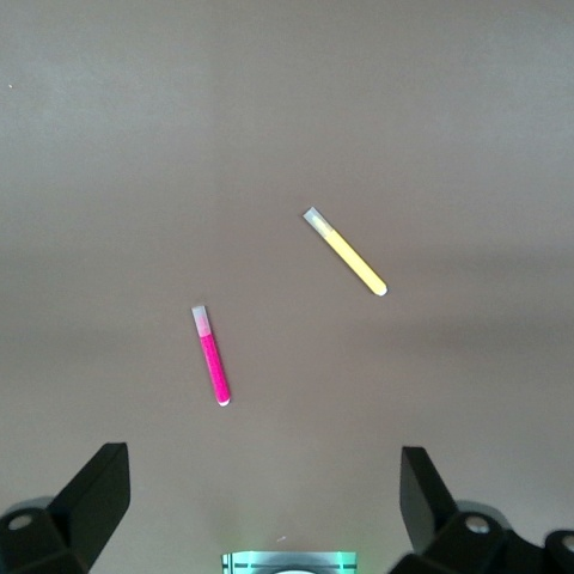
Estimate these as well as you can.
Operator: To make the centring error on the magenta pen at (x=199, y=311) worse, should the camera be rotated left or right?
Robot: Right
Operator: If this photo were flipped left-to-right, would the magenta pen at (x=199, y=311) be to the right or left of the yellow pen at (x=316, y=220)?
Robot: Right
